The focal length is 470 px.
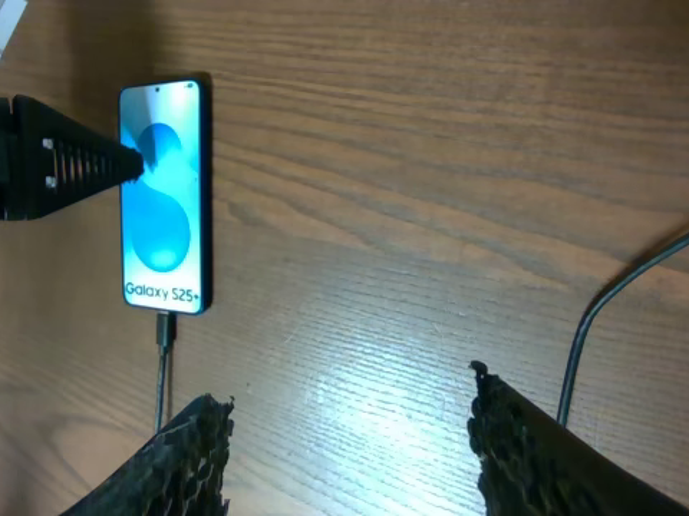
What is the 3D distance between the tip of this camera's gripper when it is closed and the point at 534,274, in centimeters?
18.1

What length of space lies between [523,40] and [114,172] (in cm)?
25.1

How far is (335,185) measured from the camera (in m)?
0.278

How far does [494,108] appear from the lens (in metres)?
0.242

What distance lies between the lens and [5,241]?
15.52 inches

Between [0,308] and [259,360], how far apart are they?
10.57 inches

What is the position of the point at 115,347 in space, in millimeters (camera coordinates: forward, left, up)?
(357, 178, -70)

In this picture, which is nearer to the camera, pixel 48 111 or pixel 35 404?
pixel 48 111

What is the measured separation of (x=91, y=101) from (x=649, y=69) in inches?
14.02

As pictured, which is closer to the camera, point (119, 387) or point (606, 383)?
point (606, 383)

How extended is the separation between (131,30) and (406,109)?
211 mm

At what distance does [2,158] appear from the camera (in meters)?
0.234

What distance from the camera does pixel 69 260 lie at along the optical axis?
367 millimetres

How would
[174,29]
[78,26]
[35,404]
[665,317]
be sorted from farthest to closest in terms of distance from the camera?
[35,404] → [78,26] → [174,29] → [665,317]

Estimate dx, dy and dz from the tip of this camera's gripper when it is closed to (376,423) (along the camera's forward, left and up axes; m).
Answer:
(0.188, -0.022, -0.066)

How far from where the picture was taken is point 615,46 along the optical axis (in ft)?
0.723

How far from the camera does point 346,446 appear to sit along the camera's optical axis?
0.292 m

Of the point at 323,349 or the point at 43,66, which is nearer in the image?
the point at 323,349

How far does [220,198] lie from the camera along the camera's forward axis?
309mm

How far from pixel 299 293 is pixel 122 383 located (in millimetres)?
175

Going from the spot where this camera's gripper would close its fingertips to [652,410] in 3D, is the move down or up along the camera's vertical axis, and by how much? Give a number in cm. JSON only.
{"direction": "down", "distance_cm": 4.1}

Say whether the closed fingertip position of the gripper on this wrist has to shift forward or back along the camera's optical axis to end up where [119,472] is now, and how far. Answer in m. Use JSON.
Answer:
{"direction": "back", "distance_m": 0.026}

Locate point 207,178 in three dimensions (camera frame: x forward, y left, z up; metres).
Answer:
(0.308, 0.091, 0.053)

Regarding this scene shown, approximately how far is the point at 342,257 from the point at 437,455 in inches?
5.04

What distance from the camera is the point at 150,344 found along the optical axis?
34.4 centimetres

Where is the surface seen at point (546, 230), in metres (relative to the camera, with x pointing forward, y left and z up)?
(0.239, -0.103, 0.014)

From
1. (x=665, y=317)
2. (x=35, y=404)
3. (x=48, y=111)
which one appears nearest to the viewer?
(x=665, y=317)
